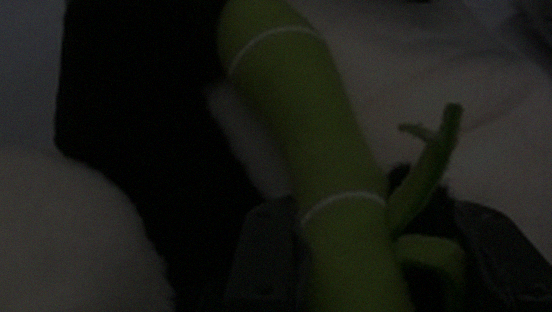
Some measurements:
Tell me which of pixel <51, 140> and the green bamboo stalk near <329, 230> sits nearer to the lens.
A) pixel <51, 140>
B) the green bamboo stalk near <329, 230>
B
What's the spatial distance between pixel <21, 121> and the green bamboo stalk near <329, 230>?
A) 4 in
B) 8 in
B
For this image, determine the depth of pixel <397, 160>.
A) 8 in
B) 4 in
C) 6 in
B
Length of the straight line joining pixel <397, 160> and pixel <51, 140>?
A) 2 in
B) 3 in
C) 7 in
C
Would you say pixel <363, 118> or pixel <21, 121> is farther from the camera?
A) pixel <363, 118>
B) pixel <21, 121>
B
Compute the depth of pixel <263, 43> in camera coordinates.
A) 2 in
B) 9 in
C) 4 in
C
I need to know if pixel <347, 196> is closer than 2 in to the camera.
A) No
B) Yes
A
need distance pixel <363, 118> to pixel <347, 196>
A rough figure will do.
1 in
